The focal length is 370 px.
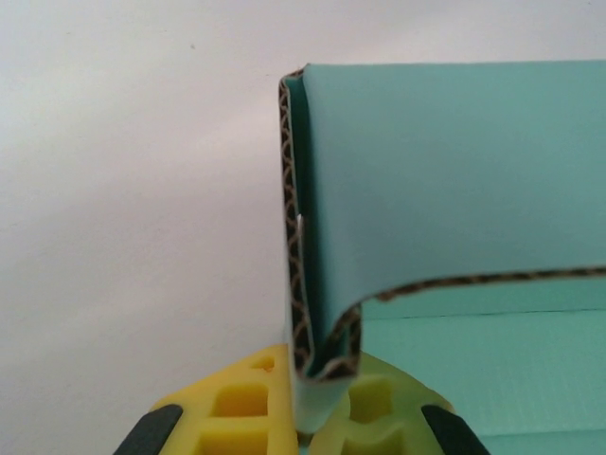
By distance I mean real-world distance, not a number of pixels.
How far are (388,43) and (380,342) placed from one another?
185mm

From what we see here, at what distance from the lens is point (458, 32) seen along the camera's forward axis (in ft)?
0.803

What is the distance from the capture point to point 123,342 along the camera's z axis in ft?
0.410

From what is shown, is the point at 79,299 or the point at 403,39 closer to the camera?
the point at 79,299

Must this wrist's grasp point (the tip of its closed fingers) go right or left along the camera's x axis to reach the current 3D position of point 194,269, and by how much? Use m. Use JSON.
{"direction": "left", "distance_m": 0.042}

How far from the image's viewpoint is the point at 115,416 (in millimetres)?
114

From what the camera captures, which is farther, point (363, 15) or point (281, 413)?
point (363, 15)

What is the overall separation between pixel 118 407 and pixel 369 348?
0.084 m

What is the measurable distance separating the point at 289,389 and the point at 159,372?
0.235 ft

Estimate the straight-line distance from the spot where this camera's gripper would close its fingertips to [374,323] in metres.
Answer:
0.050

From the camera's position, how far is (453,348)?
0.134 meters

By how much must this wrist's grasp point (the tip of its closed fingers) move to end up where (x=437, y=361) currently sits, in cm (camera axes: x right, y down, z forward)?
(4.7, 1.3, 3.9)

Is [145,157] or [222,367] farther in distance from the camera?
[145,157]

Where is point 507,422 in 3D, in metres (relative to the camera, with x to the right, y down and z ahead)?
(0.070, 0.066, 0.124)

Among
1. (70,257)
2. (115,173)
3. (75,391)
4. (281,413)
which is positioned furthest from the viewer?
(115,173)

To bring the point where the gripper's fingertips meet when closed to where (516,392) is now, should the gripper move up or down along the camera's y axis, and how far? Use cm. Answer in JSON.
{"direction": "down", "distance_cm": 2.3}

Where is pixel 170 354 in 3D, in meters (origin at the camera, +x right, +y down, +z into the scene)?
(-0.044, 0.043, 0.125)

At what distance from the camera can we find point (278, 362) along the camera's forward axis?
81 mm

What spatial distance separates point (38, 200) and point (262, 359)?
123 millimetres

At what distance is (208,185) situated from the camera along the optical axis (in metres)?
0.161

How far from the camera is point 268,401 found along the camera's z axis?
6.8 cm

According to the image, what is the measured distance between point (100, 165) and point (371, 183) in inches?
5.34

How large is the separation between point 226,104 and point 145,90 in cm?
4.1

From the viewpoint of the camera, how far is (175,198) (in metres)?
0.155

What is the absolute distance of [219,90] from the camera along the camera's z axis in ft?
0.623

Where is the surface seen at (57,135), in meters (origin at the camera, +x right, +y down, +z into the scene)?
(-0.108, -0.041, 0.164)

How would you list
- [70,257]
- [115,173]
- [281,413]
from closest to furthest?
1. [281,413]
2. [70,257]
3. [115,173]
